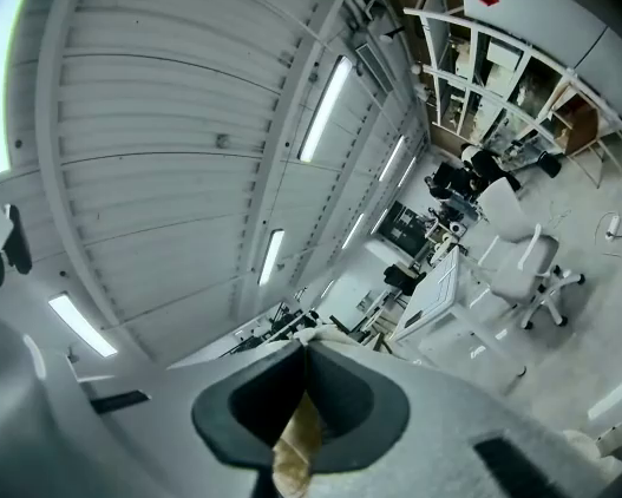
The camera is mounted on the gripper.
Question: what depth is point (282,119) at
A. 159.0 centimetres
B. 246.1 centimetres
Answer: A

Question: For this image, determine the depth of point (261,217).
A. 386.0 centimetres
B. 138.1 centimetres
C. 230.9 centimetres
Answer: C

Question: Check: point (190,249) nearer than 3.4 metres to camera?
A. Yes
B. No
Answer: A

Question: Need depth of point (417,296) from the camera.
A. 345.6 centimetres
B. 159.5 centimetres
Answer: B

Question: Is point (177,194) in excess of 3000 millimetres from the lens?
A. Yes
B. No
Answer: B

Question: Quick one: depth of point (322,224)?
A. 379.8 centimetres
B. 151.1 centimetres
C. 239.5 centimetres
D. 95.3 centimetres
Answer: A

